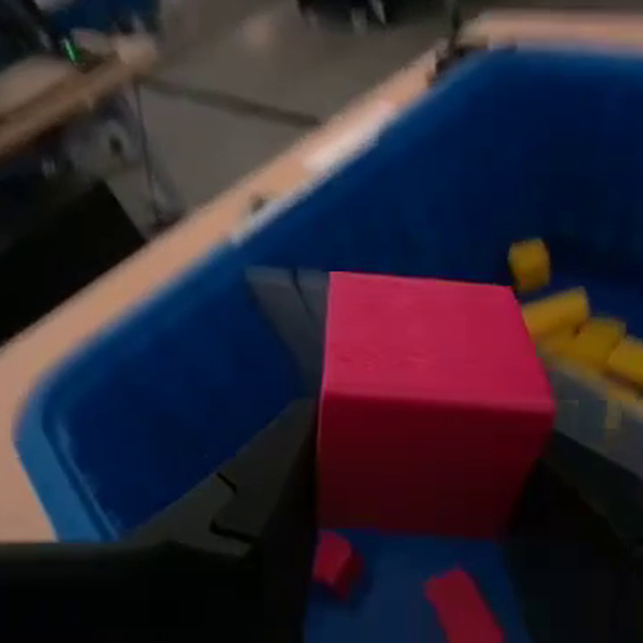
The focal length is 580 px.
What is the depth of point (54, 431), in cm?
29.4
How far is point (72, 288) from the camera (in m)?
1.543
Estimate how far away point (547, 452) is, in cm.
8.2
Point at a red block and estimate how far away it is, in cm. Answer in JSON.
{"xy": [431, 402], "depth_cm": 7.7}
